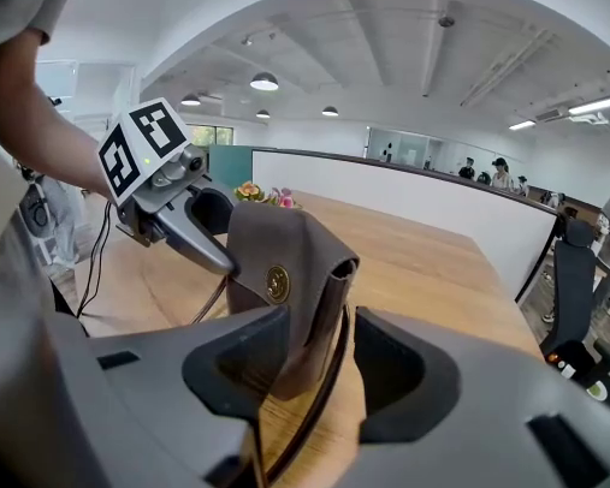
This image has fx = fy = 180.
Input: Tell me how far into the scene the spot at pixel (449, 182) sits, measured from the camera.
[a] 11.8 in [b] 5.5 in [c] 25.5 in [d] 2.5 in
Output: [c] 25.5 in
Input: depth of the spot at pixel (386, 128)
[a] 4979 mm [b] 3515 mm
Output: [a] 4979 mm
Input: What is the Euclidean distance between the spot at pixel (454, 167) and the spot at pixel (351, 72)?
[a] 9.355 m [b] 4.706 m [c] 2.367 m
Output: [b] 4.706 m
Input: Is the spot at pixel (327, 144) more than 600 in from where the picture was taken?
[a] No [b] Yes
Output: [a] No
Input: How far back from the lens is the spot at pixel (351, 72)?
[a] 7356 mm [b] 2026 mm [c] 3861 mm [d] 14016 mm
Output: [c] 3861 mm
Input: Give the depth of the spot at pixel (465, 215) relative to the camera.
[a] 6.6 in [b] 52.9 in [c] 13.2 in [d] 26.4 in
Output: [d] 26.4 in
